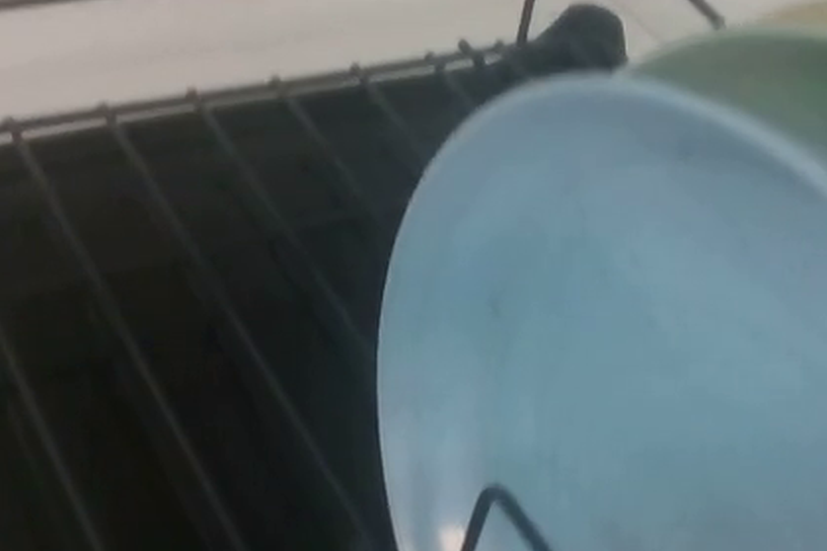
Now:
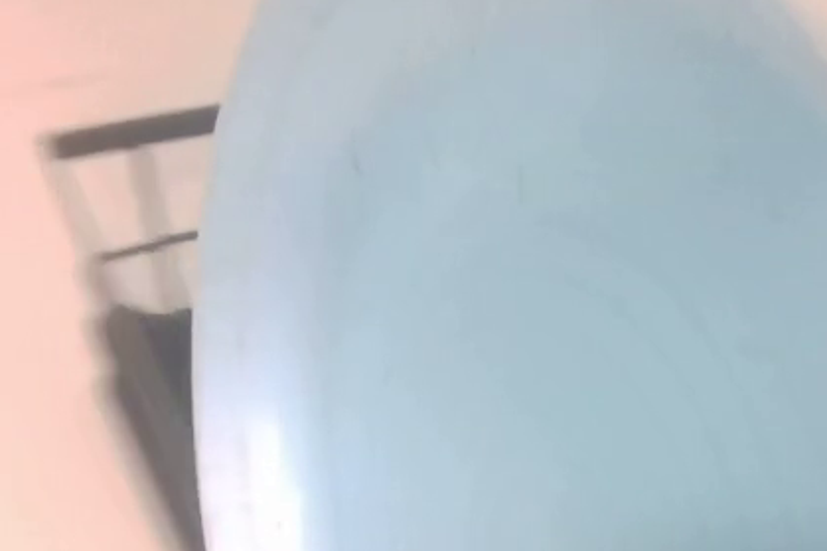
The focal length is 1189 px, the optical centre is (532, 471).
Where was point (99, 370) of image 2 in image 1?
out of view
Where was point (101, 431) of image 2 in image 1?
out of view
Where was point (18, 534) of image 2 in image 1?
out of view
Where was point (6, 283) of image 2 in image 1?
out of view
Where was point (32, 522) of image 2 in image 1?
out of view
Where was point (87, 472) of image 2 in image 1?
out of view
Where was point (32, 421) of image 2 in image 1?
out of view
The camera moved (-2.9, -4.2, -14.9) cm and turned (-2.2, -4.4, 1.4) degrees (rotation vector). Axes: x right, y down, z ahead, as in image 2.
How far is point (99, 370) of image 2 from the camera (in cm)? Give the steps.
In image 1: out of view, so can't triangulate
Depth by eye ≈ 54.7 cm
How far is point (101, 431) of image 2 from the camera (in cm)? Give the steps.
In image 1: out of view, so can't triangulate
Depth by eye ≈ 52.7 cm
